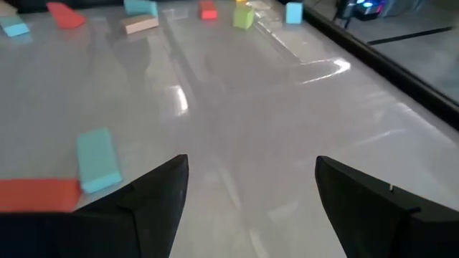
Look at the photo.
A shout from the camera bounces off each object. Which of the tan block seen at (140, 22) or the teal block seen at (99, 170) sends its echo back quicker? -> the teal block
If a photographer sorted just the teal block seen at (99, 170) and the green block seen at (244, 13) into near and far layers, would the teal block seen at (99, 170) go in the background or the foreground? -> the foreground
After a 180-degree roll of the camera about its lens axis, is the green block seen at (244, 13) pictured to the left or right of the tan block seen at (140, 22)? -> left
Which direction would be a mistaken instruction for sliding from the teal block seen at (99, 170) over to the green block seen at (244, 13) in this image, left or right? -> left
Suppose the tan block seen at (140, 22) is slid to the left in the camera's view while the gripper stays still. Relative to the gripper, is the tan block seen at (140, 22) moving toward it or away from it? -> away from it
